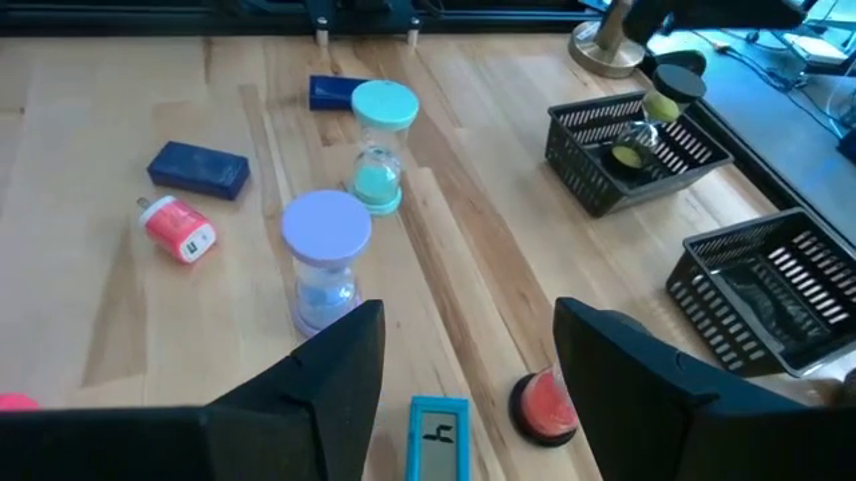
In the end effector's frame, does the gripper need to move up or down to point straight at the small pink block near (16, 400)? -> down
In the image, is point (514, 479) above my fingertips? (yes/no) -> no
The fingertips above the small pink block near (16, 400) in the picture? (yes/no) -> yes
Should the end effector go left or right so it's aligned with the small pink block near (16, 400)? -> left
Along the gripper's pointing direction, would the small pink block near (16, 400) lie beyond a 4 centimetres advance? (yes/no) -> yes
